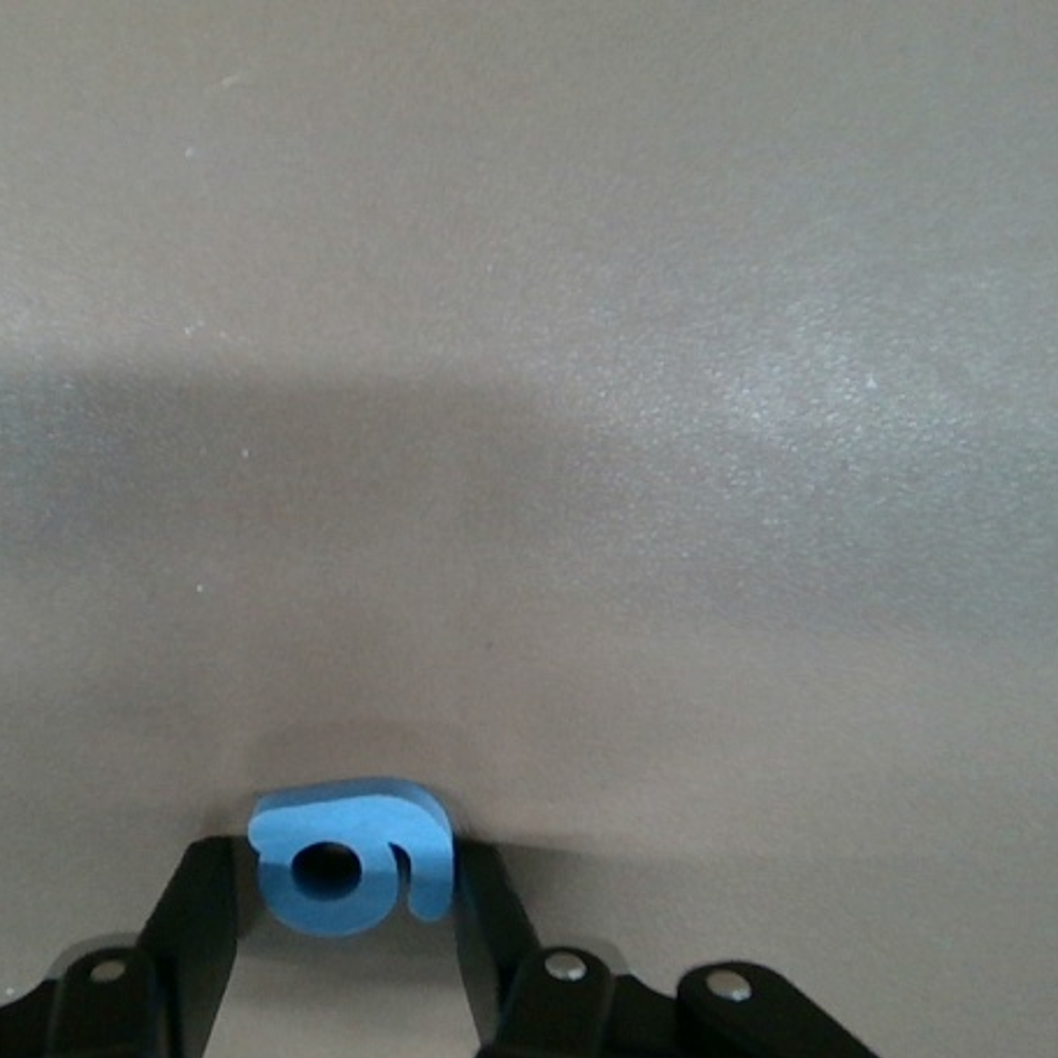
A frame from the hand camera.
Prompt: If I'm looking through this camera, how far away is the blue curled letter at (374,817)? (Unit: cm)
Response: 14.4 cm

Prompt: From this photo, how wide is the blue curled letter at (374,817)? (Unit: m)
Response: 0.032 m

